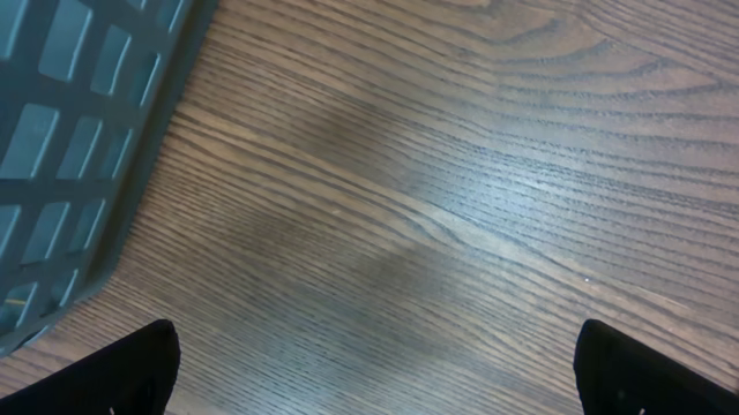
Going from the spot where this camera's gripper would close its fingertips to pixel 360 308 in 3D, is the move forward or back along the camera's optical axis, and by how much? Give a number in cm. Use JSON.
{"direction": "forward", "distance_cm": 12.2}

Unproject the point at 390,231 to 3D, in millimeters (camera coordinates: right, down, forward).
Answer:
(11, 13, 215)

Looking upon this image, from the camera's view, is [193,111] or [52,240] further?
[193,111]

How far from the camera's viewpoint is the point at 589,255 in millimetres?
208

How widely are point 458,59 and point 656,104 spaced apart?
0.111 meters

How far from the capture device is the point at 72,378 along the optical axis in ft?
0.216

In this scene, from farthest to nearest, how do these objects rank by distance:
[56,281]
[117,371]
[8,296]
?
[56,281], [8,296], [117,371]

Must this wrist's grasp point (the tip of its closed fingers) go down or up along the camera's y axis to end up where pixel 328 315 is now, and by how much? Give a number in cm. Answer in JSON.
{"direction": "down", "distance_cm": 2.8}

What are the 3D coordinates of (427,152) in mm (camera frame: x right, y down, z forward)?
(32, -32, 213)

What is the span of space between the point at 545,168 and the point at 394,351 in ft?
0.441

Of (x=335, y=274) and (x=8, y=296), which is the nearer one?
(x=8, y=296)

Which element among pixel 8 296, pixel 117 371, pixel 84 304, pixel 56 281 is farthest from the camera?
pixel 84 304

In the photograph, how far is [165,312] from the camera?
224mm

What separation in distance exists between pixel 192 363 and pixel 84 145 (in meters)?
0.141

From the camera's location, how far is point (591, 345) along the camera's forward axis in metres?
0.081

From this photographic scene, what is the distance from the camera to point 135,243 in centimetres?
22.5

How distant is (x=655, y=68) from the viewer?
20.4 centimetres

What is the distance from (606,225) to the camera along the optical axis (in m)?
0.207

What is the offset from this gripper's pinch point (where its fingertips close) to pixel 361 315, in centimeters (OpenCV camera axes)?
(-0.5, 2.8, 12.2)

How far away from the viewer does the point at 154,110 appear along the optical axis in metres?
0.193

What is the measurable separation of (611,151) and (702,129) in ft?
0.163

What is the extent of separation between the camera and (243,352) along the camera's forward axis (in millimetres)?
222

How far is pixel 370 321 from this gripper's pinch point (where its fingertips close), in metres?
0.125

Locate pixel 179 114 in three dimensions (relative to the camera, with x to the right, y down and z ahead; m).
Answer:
(-0.115, -0.056, 0.222)

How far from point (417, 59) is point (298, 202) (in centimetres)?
10.7

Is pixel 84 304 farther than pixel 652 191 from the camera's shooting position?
Yes

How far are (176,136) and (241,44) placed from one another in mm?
67
